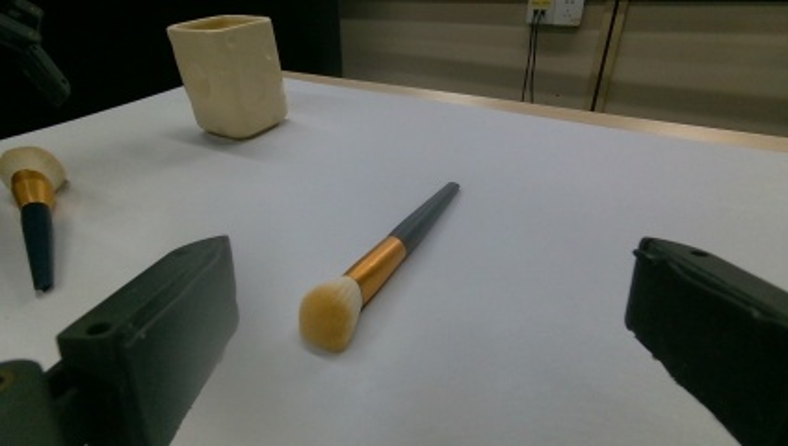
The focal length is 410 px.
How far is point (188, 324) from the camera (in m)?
0.068
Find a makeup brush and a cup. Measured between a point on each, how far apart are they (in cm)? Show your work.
Makeup brush: at (335, 301), depth ≈ 19.2 cm
Cup: at (222, 43), depth ≈ 36.9 cm
Difference in the image plane ≈ 24.0 cm
Depth difference = 36.9 − 19.2 = 17.7 cm
Total distance = √(difference in the image plane² + depth difference²) = √(24.0² + 17.7²) = 29.8 cm
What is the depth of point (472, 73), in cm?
151.3
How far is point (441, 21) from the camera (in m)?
1.469
